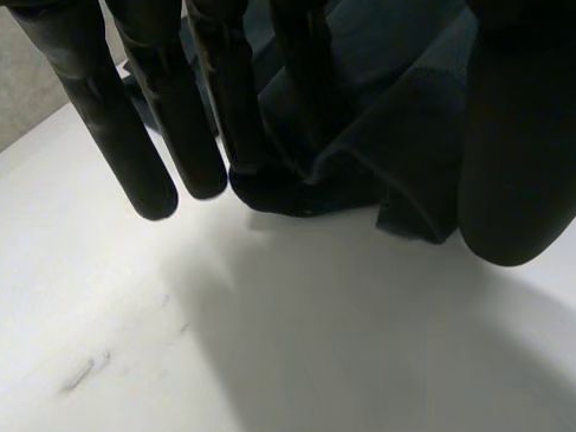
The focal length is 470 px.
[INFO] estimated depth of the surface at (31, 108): 65.4 centimeters
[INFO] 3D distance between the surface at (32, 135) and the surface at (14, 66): 9.3 centimeters
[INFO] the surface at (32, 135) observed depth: 62.6 centimeters
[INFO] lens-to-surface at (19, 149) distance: 60.8 centimeters
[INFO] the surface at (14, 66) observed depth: 62.8 centimeters
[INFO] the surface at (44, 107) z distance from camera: 66.1 centimeters
